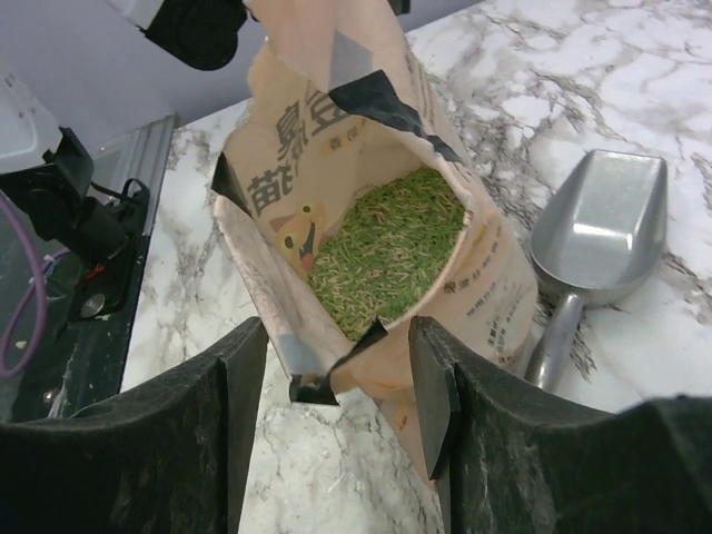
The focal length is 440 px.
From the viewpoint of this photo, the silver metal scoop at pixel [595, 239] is 0.34 m away.
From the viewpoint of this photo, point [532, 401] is 0.08 m away.
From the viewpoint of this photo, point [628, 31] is 0.47 m away.
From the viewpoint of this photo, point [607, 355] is 0.28 m away.
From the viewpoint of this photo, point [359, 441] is 0.30 m away.
